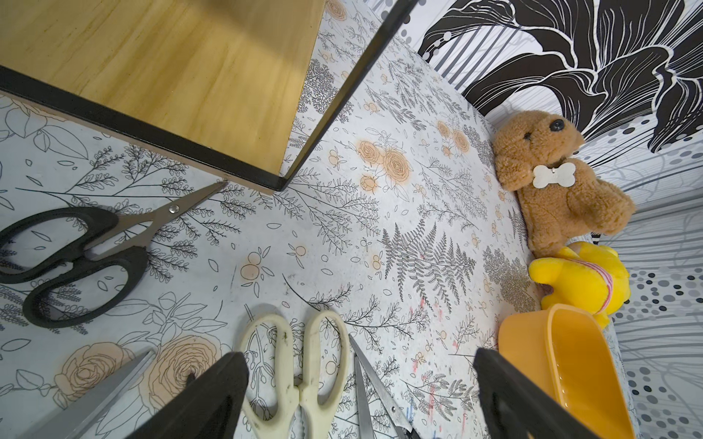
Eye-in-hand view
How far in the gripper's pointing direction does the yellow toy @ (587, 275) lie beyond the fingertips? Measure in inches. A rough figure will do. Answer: 8 in
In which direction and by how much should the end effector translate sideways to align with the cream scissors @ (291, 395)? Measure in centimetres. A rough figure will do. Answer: 4 cm to the left
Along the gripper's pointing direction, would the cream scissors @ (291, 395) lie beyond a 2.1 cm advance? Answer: Yes
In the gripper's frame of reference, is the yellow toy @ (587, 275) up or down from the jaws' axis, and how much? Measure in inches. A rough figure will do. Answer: 5 in down
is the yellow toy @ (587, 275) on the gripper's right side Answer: Yes
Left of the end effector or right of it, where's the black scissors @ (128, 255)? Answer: Left
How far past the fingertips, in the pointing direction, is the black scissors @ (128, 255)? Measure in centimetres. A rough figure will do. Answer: 6 cm
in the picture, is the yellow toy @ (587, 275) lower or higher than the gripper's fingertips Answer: Higher
